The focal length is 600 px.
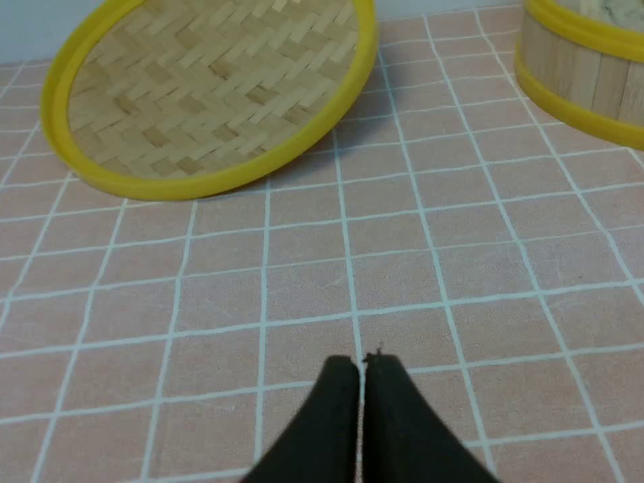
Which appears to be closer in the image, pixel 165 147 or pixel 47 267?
pixel 47 267

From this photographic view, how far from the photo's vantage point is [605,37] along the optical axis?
36.7cm

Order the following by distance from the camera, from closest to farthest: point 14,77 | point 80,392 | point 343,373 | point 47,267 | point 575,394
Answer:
point 343,373
point 575,394
point 80,392
point 47,267
point 14,77

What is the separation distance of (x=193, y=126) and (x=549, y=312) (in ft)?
0.943

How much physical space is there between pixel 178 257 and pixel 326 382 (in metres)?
0.273

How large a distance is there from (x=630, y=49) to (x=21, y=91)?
1.615 feet

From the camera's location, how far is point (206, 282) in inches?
13.47

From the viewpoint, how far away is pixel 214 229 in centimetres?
37.7

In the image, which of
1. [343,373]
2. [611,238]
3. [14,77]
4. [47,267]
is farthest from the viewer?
[14,77]

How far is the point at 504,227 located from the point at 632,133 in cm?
11.8

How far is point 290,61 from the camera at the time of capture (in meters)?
0.466

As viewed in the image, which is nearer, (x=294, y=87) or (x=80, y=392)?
(x=80, y=392)

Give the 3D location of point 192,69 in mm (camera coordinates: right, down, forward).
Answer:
(-104, -139, 497)

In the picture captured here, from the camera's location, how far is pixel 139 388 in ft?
0.958

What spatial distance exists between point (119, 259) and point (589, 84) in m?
0.317

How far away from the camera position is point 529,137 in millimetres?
415

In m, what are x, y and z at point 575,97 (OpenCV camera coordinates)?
(0.171, -0.097, 0.405)

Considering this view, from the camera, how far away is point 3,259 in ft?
1.240

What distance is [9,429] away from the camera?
28.4cm

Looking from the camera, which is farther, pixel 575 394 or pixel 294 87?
pixel 294 87

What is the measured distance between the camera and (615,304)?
29.7 centimetres

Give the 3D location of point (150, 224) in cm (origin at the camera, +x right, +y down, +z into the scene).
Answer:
(-10.8, -1.1, 38.9)

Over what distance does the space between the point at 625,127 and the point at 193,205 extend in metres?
0.285
